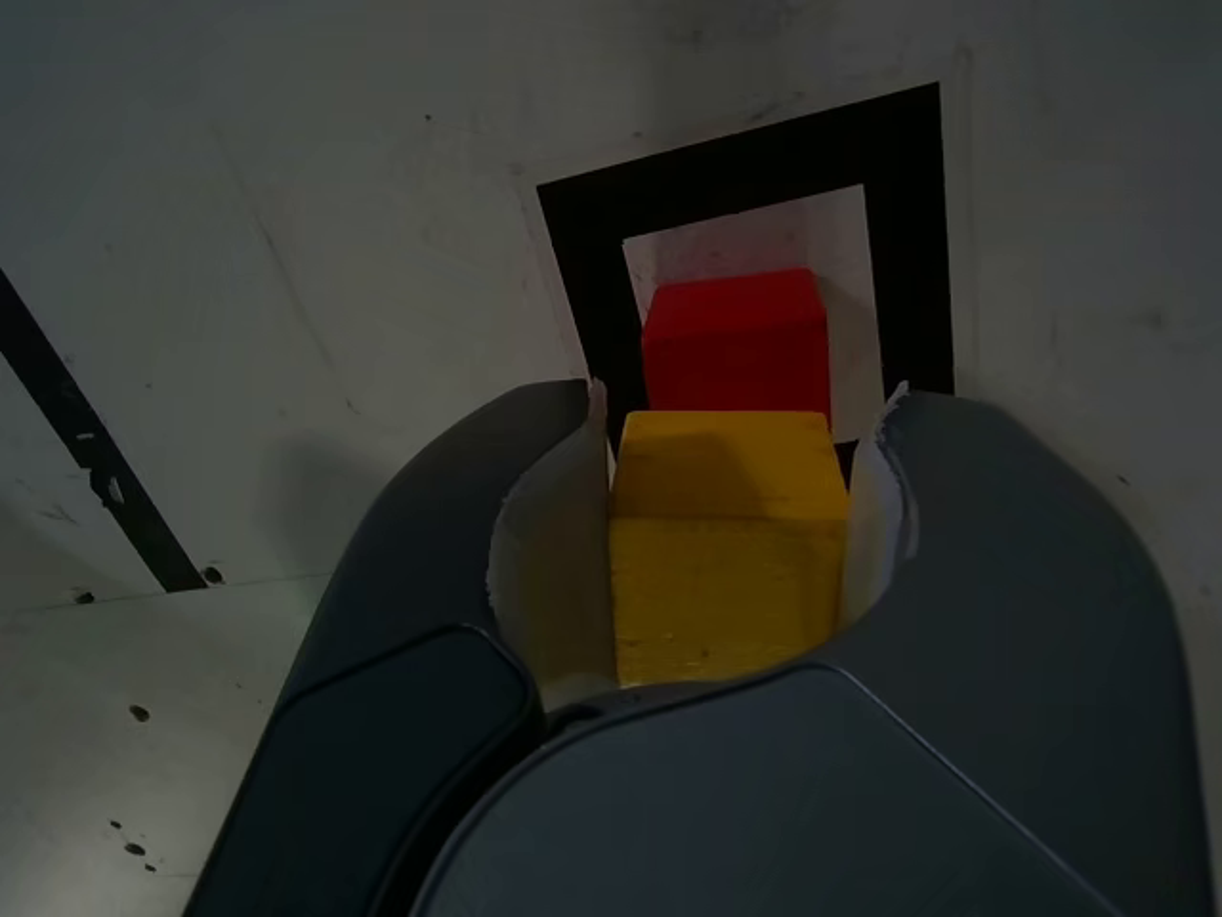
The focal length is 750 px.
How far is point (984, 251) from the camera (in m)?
0.182
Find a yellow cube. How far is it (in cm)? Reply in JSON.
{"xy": [745, 574], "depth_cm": 11.5}
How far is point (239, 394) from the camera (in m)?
0.237
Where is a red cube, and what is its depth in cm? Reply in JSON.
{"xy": [736, 342], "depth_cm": 16.2}
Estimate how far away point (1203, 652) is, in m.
0.230
